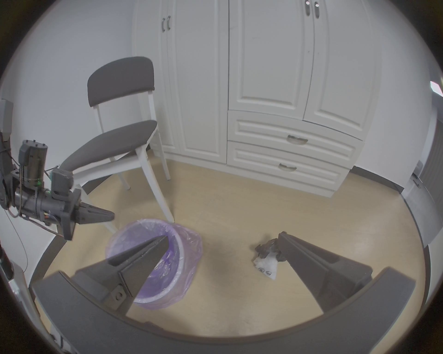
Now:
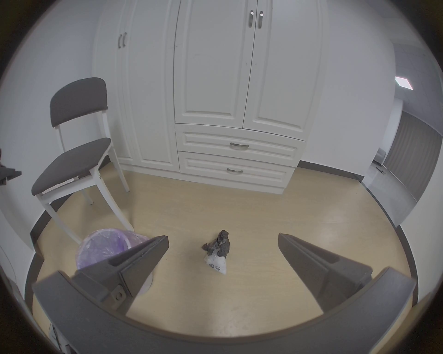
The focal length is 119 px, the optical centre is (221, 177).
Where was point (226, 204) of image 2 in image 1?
[275, 202]
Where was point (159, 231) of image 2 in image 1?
[202, 225]
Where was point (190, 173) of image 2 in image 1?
[237, 165]
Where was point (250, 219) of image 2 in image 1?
[300, 221]
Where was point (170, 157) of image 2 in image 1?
[217, 147]
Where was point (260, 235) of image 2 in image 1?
[310, 240]
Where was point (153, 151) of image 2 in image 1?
[198, 139]
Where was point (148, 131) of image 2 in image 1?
[196, 118]
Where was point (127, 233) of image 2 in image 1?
[176, 226]
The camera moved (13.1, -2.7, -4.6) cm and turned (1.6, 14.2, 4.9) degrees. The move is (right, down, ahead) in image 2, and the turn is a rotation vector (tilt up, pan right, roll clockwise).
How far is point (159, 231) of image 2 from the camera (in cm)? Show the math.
In image 1: (202, 225)
Lens distortion: too large to triangulate
Estimated depth ≈ 56.7 cm
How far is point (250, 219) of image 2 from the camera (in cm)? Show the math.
In image 1: (300, 221)
Lens distortion: too large to triangulate
Estimated depth ≈ 68.8 cm
